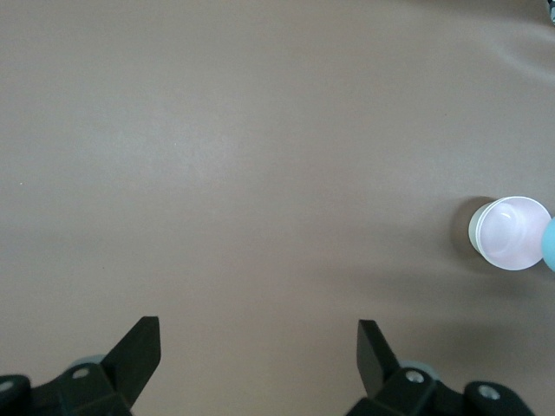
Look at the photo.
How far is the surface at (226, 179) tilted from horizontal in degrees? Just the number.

0

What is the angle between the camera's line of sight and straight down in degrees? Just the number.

3

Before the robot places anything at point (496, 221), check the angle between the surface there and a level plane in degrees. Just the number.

8

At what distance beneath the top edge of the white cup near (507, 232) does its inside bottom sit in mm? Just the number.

30

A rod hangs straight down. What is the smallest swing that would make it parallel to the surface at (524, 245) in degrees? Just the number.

63

